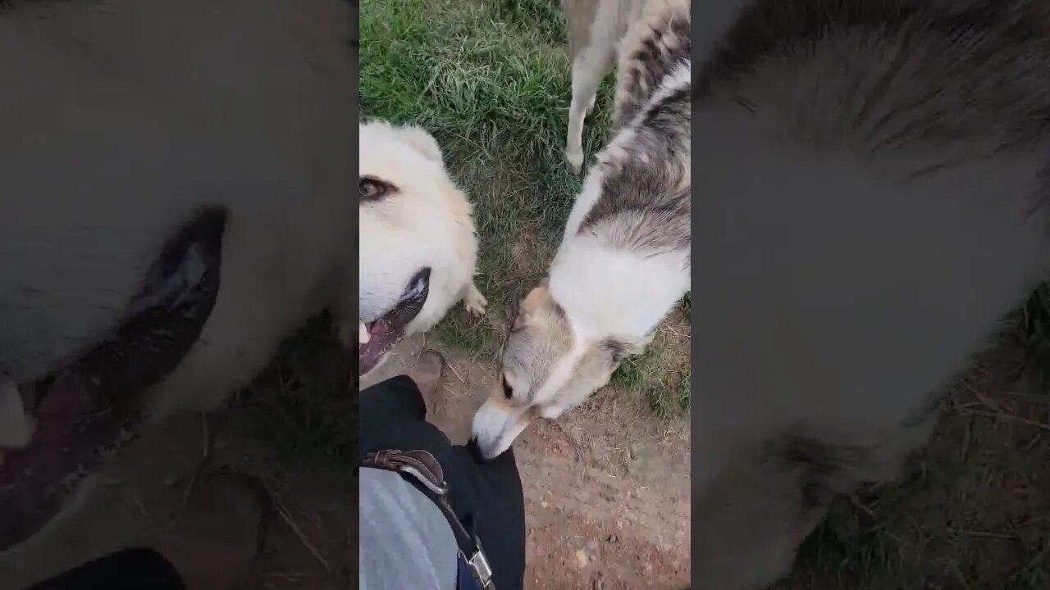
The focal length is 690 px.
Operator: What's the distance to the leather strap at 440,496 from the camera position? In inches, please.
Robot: 35.5 inches
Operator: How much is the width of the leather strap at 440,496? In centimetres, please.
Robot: 2.1 centimetres
